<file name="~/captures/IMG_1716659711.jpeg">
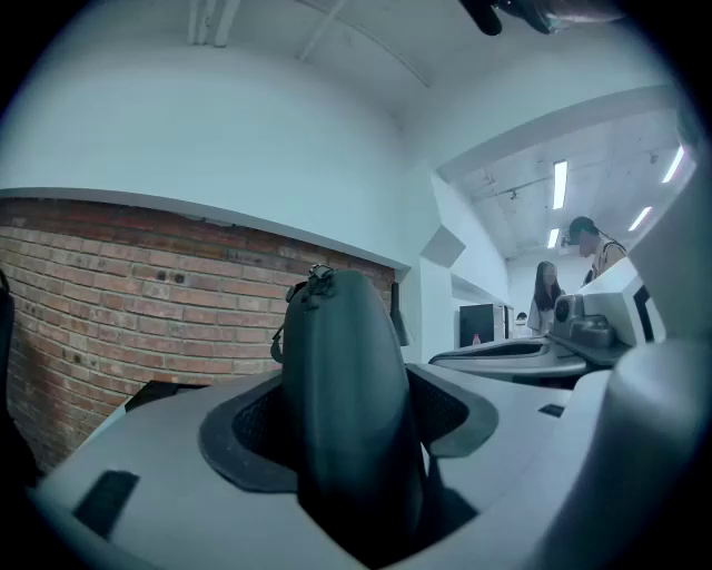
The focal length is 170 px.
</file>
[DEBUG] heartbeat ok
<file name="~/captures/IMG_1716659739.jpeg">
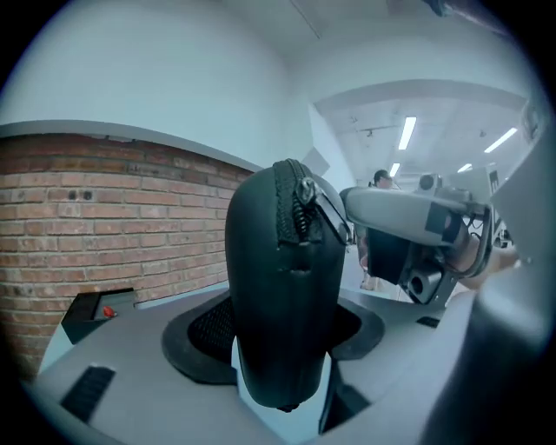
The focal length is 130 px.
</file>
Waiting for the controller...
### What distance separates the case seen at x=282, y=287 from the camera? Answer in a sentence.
From where the picture was taken, the case seen at x=282, y=287 is about 6.3 centimetres away.

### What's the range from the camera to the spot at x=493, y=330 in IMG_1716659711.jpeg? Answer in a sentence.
The spot at x=493, y=330 in IMG_1716659711.jpeg lies at roughly 127.9 centimetres from the camera.

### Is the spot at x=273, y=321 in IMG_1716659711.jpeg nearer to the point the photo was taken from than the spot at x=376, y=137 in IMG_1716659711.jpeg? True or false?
True.

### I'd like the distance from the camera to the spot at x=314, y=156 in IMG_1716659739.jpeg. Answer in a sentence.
The distance from the camera to the spot at x=314, y=156 in IMG_1716659739.jpeg is 94.1 centimetres.

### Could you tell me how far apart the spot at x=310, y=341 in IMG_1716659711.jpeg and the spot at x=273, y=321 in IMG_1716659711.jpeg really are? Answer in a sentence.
The vector from the spot at x=310, y=341 in IMG_1716659711.jpeg to the spot at x=273, y=321 in IMG_1716659711.jpeg has a length of 61.9 centimetres.

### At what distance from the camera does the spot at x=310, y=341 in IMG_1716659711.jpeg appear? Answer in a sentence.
The camera sees the spot at x=310, y=341 in IMG_1716659711.jpeg at a depth of 8.1 centimetres.

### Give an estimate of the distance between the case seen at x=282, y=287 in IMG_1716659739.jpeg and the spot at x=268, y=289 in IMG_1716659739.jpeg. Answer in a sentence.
Going straight from the case seen at x=282, y=287 in IMG_1716659739.jpeg to the spot at x=268, y=289 in IMG_1716659739.jpeg covers 0.8 centimetres.

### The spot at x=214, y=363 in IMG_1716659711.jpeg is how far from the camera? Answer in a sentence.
The range from the camera to the spot at x=214, y=363 in IMG_1716659711.jpeg is 46.0 centimetres.

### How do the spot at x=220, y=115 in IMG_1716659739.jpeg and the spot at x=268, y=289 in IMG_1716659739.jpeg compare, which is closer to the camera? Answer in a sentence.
Comparing how far the spot at x=220, y=115 in IMG_1716659739.jpeg and the spot at x=268, y=289 in IMG_1716659739.jpeg are from the camera, the nearer is the spot at x=268, y=289 in IMG_1716659739.jpeg.

